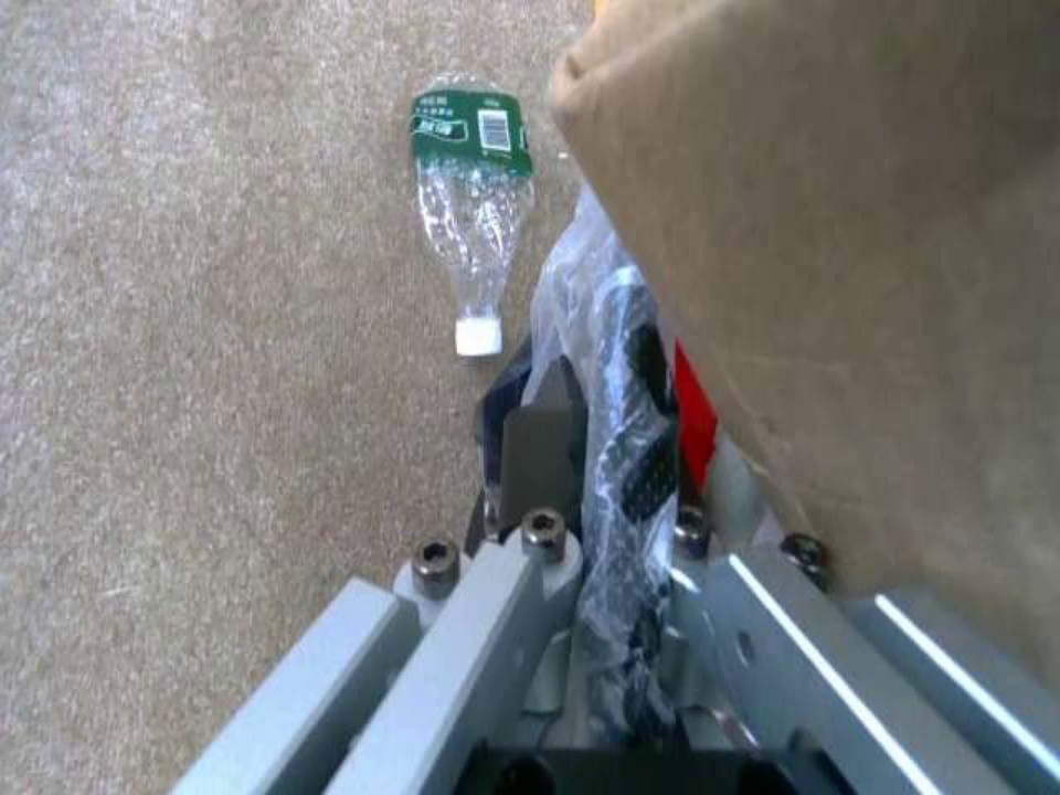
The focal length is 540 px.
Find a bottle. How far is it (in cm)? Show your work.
Pixel: (469, 134)
Endpoints: (422, 221), (530, 209)
Size in pixels = sqrt((530 - 422)**2 + (221 - 209)**2) = 109 px
Actual size ~ 7.6 cm
Depth = focal length * actual size / size in pixels = 540 * 7.6 / 109 = 37.7 cm
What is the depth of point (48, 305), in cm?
31.6
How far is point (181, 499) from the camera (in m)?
0.320
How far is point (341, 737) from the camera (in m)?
0.071
